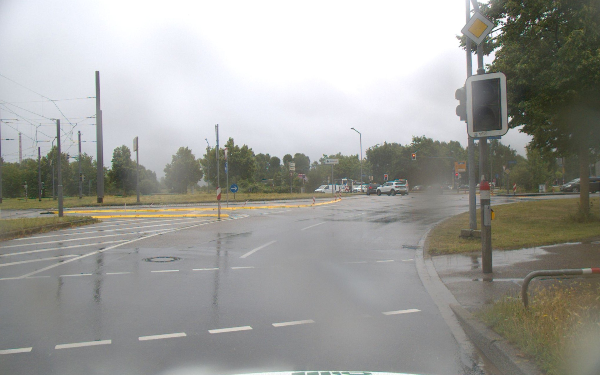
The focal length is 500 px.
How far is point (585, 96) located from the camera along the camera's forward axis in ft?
52.8

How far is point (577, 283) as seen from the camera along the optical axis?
16.4ft

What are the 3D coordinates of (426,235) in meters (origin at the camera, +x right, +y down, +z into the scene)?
(3.48, 1.40, 14.49)

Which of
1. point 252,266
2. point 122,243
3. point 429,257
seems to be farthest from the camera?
point 122,243

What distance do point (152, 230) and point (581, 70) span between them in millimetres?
13706

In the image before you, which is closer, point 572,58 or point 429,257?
point 429,257

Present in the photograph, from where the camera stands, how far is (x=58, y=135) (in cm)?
1850

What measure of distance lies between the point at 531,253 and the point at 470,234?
2076 millimetres

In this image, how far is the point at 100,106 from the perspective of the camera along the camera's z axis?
34.2m

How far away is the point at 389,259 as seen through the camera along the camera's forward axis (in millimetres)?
10058

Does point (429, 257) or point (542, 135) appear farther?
point (542, 135)

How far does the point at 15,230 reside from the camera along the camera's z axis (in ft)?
46.0

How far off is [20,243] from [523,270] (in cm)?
1166

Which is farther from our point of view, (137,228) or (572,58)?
(137,228)

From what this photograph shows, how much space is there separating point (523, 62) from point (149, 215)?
50.8 ft

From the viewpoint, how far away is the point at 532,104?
15.5m

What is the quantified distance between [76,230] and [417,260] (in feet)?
36.4

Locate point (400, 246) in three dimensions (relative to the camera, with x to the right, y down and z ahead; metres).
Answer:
(2.33, 1.45, 12.36)

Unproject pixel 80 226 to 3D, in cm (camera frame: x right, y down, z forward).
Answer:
(-765, 137, 1719)

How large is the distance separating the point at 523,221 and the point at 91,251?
1419 centimetres

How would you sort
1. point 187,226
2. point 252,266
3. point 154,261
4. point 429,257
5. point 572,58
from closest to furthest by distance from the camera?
point 252,266 < point 154,261 < point 429,257 < point 572,58 < point 187,226

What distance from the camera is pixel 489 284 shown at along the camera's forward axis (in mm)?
7507

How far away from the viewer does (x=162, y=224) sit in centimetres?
1785
